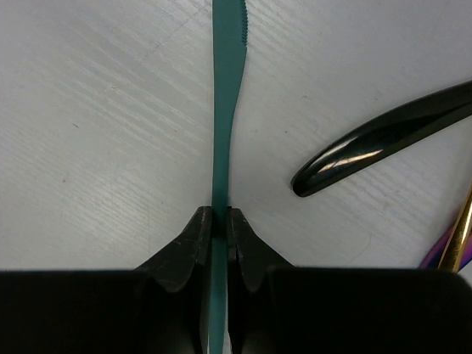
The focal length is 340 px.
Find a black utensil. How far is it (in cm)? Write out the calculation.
Location: (414, 120)
Endpoints: (385, 113), (402, 148)
Apparent span = sqrt((402 - 385)^2 + (148 - 113)^2) = 39 px
Physical span: about 1.7 cm
Distance = focal length * physical span / apparent span = 340 * 1.7 / 39 = 14.8 cm
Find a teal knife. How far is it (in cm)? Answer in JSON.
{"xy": [230, 19], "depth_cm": 13.6}
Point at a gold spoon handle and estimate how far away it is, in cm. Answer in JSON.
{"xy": [452, 255], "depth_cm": 14.9}
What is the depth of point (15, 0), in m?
0.138
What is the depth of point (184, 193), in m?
0.152
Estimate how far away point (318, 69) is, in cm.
14.0
